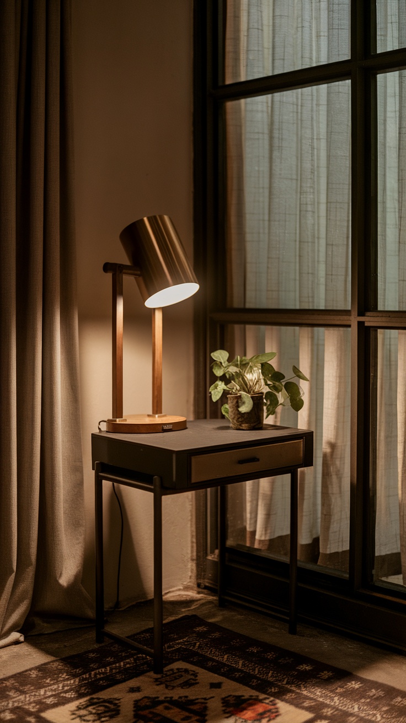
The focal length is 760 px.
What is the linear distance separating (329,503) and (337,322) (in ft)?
2.14

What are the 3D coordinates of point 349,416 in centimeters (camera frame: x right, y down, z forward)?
(52, 20, 267)

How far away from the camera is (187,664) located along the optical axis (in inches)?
91.4

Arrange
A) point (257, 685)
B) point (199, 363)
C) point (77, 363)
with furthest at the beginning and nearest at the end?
point (199, 363)
point (77, 363)
point (257, 685)

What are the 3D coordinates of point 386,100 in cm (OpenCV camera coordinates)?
(61, -87, 252)

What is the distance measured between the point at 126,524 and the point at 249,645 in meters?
0.67

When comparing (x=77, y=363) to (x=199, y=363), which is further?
(x=199, y=363)

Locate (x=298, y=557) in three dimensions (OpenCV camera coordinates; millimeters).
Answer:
(356, 733, 2822)

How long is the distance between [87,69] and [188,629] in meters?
2.02

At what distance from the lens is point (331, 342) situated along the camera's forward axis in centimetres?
268

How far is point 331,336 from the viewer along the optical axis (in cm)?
268

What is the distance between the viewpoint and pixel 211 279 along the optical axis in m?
3.04

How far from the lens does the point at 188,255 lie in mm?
3061

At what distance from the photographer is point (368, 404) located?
2588mm

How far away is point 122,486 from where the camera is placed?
9.38ft

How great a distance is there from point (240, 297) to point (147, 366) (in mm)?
461

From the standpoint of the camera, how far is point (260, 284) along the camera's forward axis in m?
2.94

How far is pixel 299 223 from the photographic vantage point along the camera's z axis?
2791 millimetres

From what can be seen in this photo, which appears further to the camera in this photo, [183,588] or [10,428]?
[183,588]

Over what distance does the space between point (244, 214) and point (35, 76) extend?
0.94 m

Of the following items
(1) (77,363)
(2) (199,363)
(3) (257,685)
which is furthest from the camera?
(2) (199,363)

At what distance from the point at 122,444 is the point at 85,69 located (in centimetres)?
137
